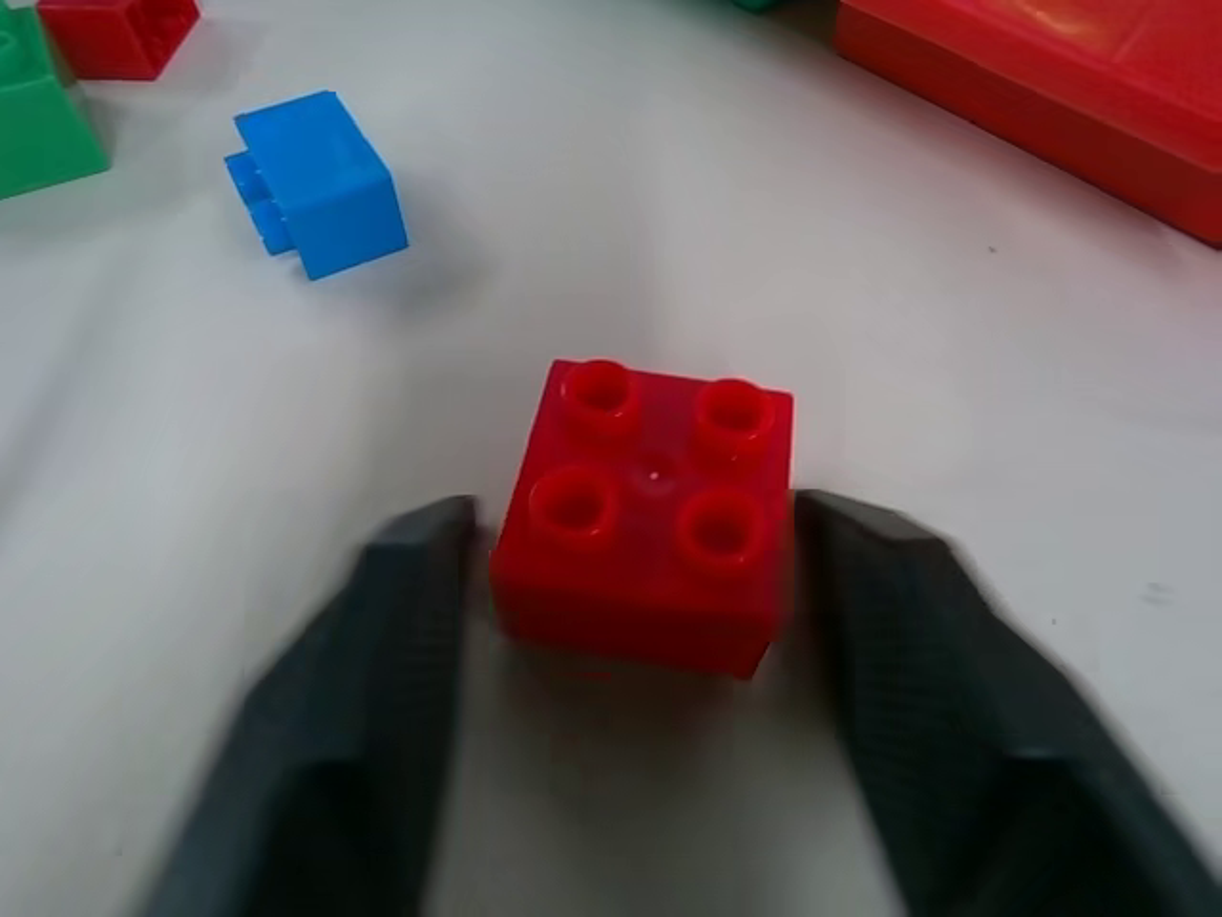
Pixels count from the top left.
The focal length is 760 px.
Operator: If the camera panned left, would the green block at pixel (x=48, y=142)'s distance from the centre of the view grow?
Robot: no
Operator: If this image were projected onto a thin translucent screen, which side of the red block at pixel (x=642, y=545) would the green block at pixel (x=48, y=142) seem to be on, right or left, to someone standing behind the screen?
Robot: right
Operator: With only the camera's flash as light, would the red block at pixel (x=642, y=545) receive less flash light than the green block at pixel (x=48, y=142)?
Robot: no
